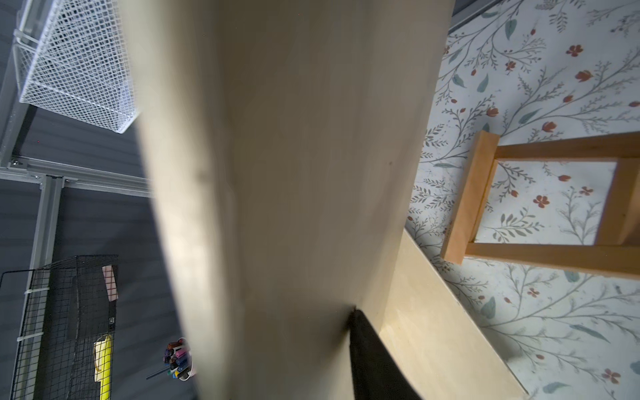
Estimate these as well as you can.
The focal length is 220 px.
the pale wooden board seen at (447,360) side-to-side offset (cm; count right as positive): 20.0
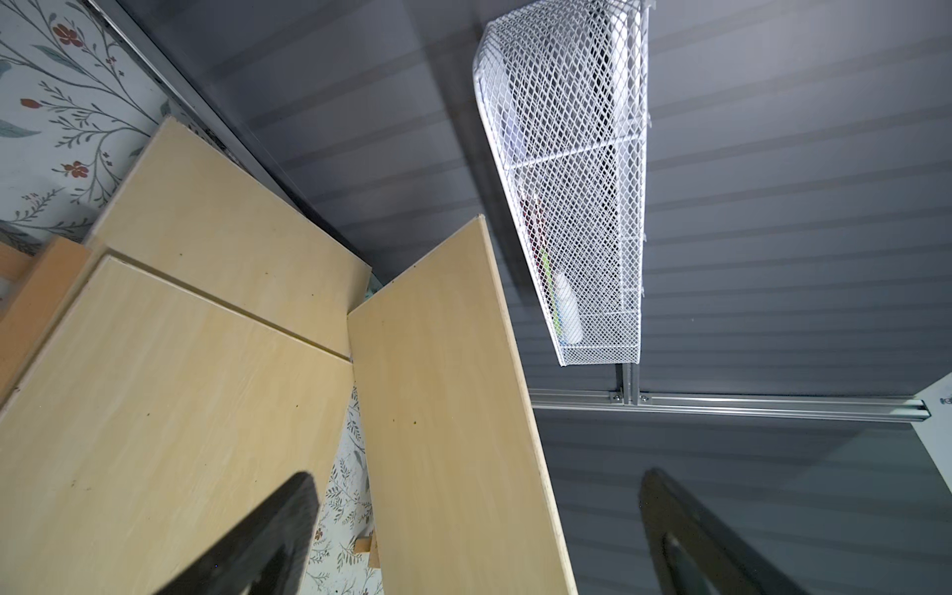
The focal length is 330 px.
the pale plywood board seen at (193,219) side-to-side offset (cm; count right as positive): -28.2
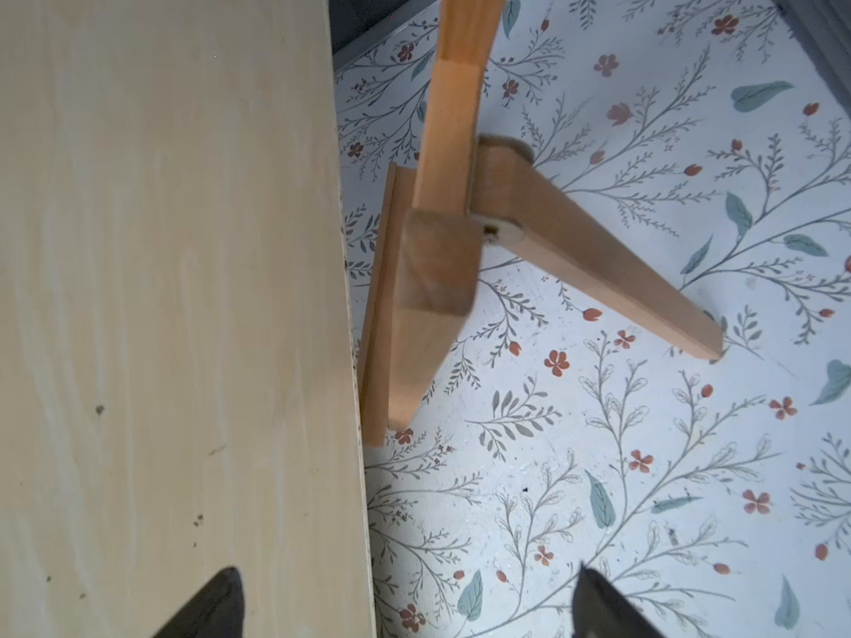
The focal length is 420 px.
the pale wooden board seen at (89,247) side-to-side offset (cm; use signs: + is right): -10.6
